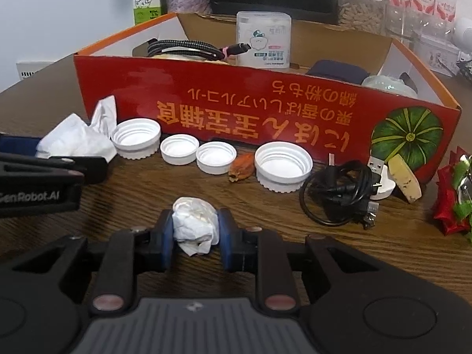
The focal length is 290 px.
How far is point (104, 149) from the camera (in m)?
0.207
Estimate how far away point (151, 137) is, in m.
0.235
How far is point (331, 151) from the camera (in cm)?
20.7
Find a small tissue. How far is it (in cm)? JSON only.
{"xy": [196, 224], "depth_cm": 13.2}
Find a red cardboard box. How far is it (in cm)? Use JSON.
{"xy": [205, 100], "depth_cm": 22.3}
